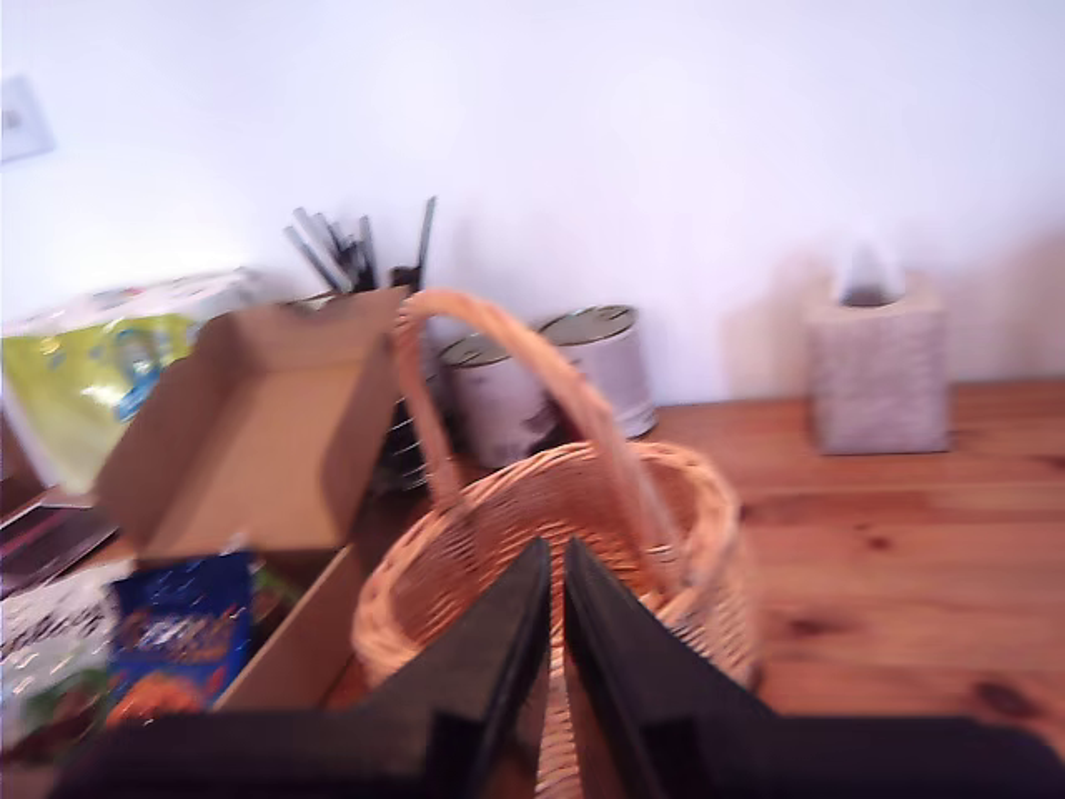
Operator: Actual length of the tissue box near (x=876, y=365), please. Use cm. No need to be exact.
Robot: About 17 centimeters.
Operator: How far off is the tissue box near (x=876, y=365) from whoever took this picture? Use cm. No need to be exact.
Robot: Maybe 60 centimeters.
